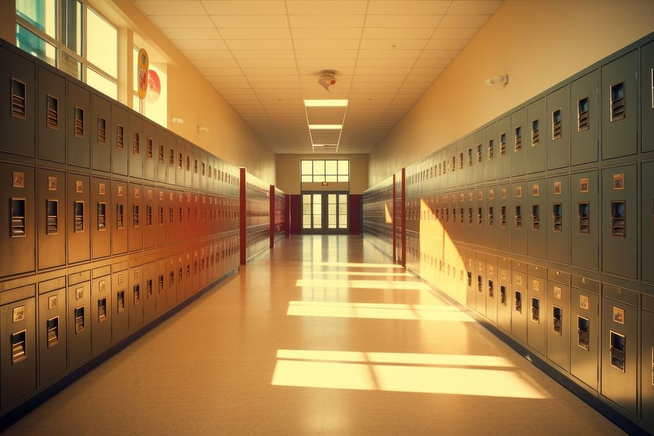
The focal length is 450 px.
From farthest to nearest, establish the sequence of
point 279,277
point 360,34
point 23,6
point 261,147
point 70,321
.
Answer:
point 261,147, point 279,277, point 360,34, point 23,6, point 70,321

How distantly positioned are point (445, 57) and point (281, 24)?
11.7ft

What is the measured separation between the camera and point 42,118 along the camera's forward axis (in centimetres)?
319

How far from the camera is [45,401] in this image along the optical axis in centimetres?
326

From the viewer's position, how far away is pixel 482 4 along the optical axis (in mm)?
6820

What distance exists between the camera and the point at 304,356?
172 inches

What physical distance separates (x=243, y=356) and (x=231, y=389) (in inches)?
32.9

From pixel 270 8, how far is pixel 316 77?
3724mm

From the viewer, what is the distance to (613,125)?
9.85ft

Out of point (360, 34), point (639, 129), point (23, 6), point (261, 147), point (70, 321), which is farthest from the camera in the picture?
point (261, 147)

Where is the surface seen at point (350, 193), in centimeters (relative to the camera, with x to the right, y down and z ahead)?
(143, -145, 2714)

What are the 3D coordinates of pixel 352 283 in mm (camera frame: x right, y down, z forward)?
(510, 1291, 8969)

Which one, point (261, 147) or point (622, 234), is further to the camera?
point (261, 147)

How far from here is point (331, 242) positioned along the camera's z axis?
21.0 m

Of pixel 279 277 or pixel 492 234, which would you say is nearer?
pixel 492 234

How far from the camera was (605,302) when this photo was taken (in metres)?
3.09

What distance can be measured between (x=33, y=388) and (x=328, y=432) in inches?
79.4

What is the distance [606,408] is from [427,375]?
4.29 feet

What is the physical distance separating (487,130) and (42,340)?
4.90 m

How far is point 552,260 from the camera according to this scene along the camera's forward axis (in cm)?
386

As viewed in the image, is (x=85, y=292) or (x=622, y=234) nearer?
(x=622, y=234)

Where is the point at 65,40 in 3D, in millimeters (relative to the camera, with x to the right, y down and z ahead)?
(-3255, -2208, 5660)

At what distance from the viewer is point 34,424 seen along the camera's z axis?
2.91 meters
